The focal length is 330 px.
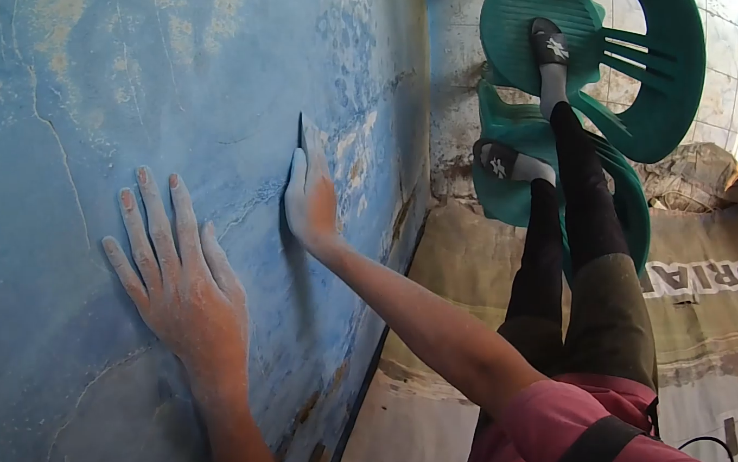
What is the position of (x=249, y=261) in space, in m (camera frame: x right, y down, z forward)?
(-0.144, 0.038, 0.384)

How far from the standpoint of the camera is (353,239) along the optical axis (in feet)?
2.398

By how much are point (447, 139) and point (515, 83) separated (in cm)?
80.9

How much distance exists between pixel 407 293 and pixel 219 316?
0.193 meters

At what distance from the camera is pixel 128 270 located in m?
0.204

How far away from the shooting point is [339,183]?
61.9 centimetres

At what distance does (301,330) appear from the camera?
21.18 inches

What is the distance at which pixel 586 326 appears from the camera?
1.380ft

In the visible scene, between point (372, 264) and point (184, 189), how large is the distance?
0.709 feet

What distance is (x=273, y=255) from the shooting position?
0.434 meters

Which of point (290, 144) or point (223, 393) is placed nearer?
point (223, 393)

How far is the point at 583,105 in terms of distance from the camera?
28.78 inches

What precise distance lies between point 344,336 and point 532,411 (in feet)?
1.864

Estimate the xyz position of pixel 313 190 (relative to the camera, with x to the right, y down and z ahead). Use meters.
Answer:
(-0.069, -0.050, 0.414)

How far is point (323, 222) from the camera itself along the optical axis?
16.07 inches

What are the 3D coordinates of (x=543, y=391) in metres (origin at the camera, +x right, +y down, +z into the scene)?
(0.140, 0.133, 0.222)

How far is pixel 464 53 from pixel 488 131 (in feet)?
2.124

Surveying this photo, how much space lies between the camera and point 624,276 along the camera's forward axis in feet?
1.303

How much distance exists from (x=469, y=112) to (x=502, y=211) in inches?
25.51
